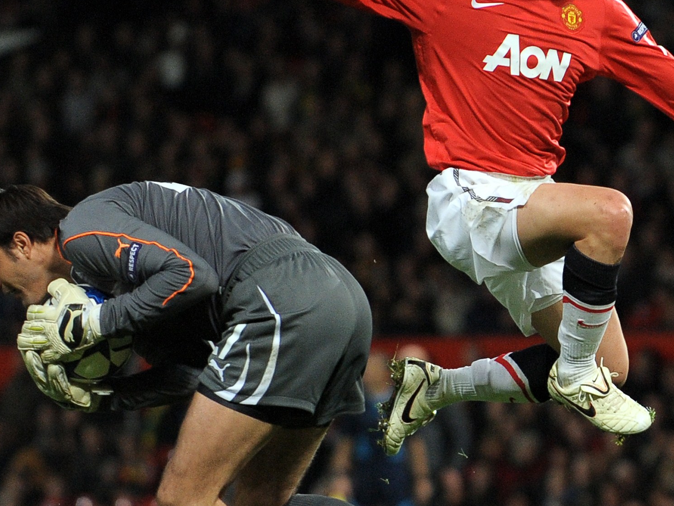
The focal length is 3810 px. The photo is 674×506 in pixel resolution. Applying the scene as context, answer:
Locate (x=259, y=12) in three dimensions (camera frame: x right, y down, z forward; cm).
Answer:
(-89, -276, 4380)

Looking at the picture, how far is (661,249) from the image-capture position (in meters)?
34.4

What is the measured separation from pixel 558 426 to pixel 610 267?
66.6ft

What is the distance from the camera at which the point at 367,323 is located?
12.0m

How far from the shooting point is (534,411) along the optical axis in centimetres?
3330

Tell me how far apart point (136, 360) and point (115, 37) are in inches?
707

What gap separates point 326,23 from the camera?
141 ft

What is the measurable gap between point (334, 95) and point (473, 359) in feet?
26.5

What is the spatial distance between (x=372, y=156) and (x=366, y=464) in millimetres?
8072

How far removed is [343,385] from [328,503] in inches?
26.6

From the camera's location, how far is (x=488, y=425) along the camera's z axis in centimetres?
3376

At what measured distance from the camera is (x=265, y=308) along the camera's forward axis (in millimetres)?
11583

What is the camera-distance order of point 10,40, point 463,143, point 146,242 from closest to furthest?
point 146,242
point 463,143
point 10,40

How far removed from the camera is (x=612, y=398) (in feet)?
44.9

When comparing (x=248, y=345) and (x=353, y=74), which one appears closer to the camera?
(x=248, y=345)

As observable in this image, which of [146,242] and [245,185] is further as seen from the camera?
[245,185]

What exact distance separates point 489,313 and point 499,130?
21.5 metres

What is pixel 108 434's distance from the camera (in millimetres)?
36208

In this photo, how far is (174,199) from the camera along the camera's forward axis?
39.8ft

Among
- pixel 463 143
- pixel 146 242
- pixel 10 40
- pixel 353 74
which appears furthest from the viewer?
pixel 10 40

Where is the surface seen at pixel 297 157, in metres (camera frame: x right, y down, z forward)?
(-0.41, -0.99, 39.45)

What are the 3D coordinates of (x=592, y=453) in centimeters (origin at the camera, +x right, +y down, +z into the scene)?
(216, 170, 3221)

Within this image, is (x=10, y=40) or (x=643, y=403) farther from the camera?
(x=10, y=40)
